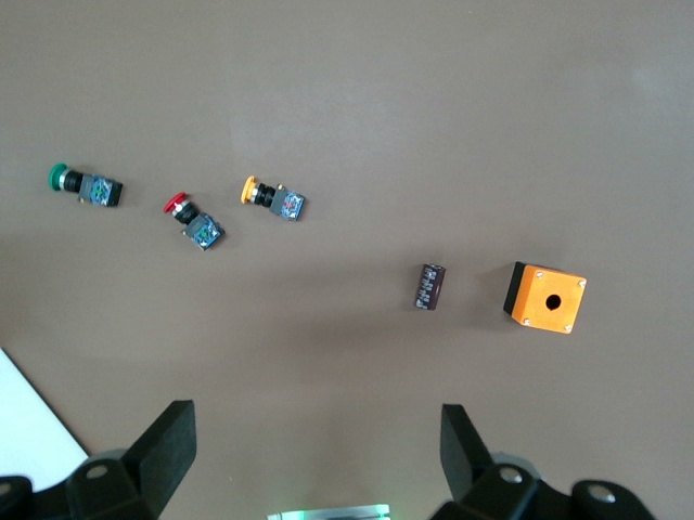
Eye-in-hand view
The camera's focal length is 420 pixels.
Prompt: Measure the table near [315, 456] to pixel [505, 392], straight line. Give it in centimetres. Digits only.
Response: 30.9

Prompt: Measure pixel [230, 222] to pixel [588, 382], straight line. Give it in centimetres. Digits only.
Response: 58.3

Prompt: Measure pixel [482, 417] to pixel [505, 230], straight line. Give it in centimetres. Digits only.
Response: 29.0

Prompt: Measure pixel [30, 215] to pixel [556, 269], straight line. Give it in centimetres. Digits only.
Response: 74.1

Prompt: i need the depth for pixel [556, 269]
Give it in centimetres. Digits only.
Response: 60.2

